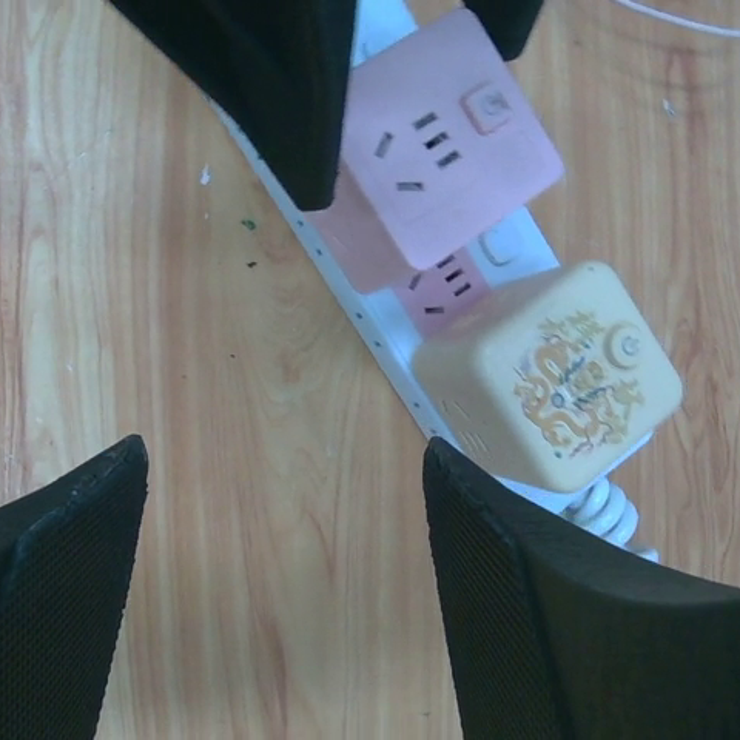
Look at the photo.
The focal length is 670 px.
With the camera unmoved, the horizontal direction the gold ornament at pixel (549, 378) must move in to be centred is left.
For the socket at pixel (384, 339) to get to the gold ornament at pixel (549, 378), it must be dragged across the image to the right.
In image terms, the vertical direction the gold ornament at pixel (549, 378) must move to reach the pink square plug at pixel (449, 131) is up.
